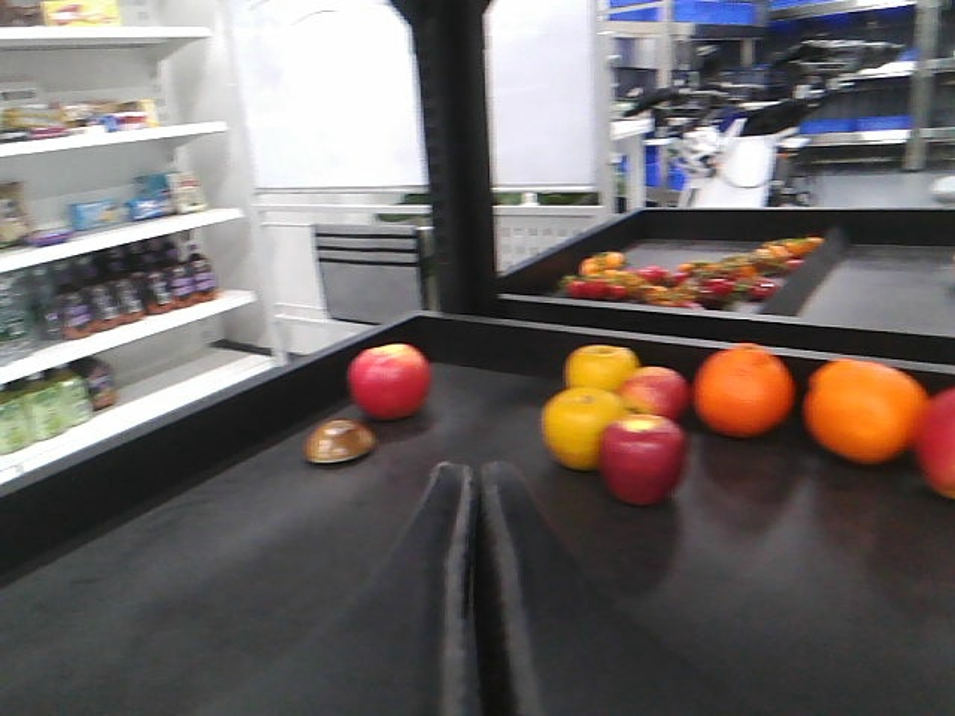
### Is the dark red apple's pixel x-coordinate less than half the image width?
No

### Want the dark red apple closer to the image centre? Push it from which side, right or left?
Right

